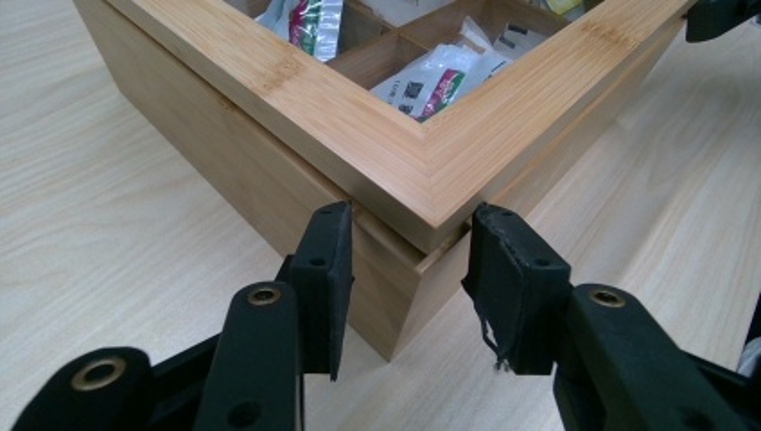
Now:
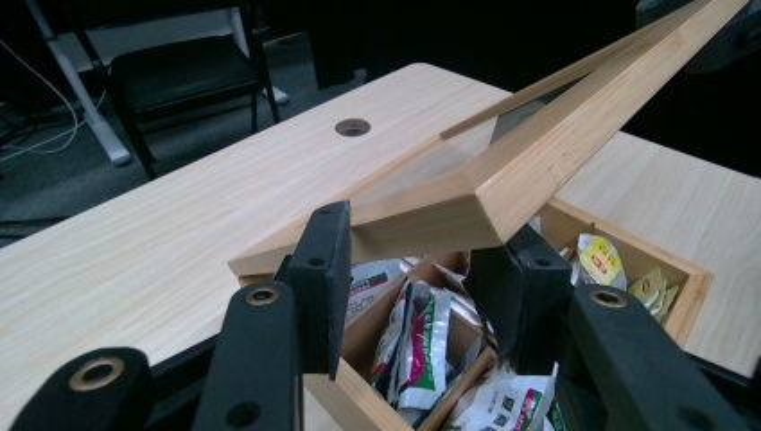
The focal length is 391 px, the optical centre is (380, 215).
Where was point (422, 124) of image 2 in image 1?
out of view
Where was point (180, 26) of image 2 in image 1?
out of view
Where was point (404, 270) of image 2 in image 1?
out of view
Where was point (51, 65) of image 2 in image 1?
out of view
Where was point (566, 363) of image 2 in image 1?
on the gripper
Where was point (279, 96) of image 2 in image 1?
out of view
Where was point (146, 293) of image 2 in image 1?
out of view
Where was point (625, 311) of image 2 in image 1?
on the gripper
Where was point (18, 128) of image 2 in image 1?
out of view
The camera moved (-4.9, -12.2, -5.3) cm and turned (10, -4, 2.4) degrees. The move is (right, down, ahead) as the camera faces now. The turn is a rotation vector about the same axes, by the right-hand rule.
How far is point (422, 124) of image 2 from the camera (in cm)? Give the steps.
Match in image 1: out of view, so can't triangulate
Estimated depth ≈ 55.0 cm
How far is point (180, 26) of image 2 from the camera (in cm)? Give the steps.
Match in image 1: out of view, so can't triangulate
Estimated depth ≈ 163.5 cm
